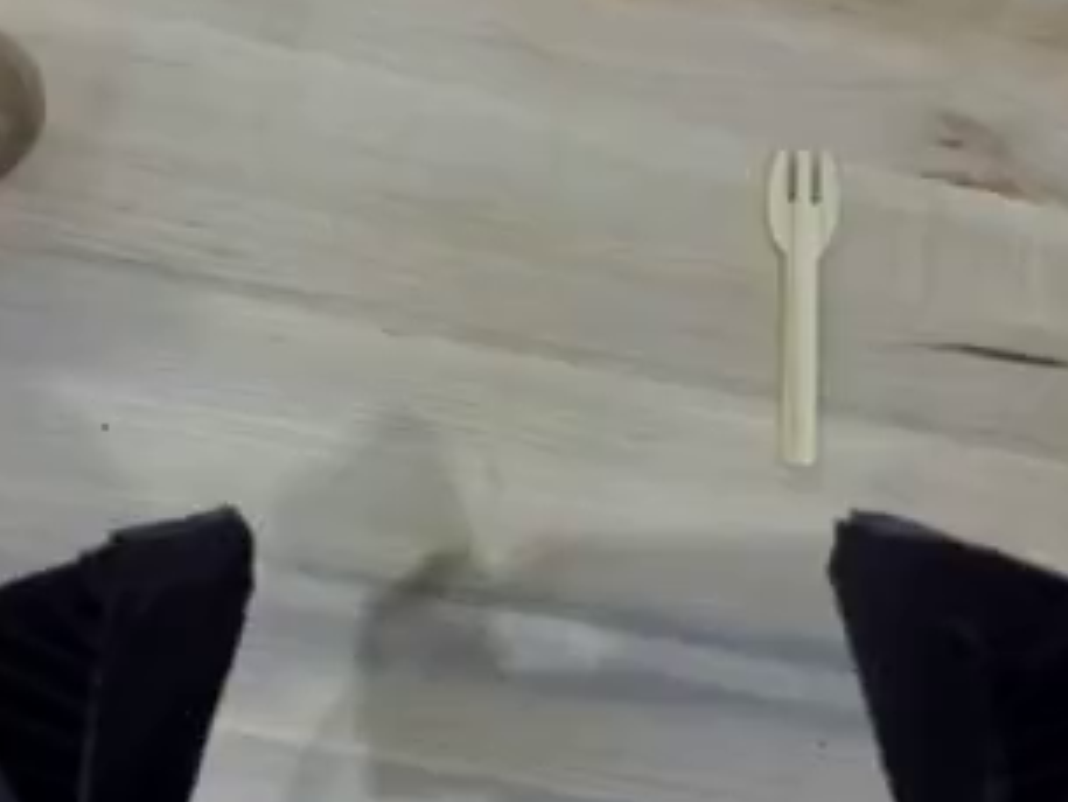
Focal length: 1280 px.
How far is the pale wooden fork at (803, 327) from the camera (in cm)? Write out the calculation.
Real size ≈ 11.1 cm
Endpoints: (803, 152), (803, 464)
Size in pixels = 464 - 152 = 312 px
Distance = focal length × real size / size in pixels = 1280 × 11.1 / 312 = 45.5 cm
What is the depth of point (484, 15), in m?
0.453
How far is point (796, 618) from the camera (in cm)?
44.4
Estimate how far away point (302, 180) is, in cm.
44.4
